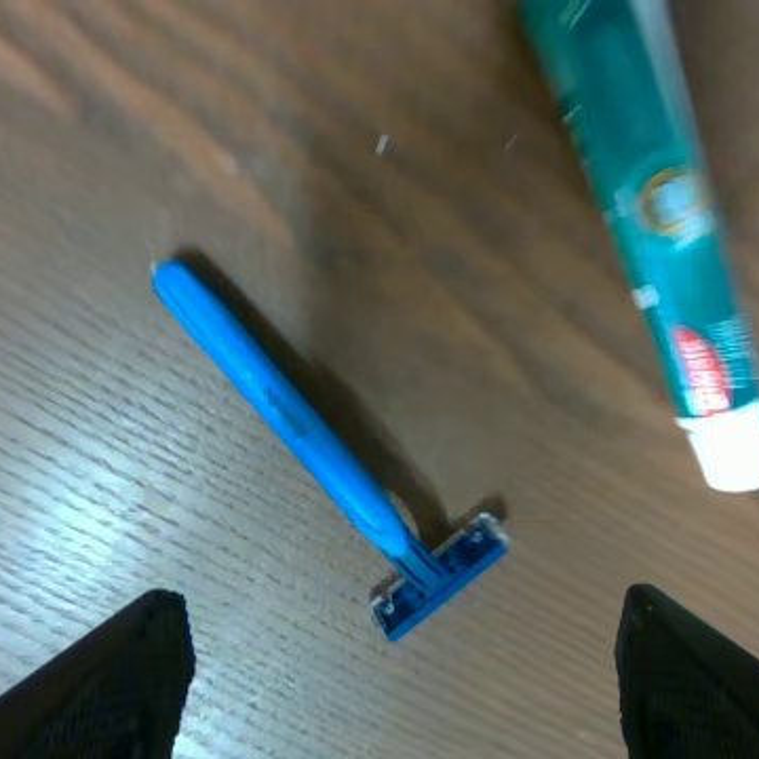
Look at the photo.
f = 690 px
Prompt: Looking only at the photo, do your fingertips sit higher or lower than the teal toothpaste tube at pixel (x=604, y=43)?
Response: lower

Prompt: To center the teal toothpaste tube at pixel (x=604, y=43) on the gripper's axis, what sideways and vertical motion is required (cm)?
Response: right: 5.2 centimetres; up: 7.3 centimetres

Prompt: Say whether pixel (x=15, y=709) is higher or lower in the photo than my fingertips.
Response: lower

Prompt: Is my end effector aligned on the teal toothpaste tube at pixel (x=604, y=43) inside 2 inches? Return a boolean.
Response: false

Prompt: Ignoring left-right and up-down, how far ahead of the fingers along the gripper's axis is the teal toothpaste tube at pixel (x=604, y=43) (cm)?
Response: 10.8 centimetres

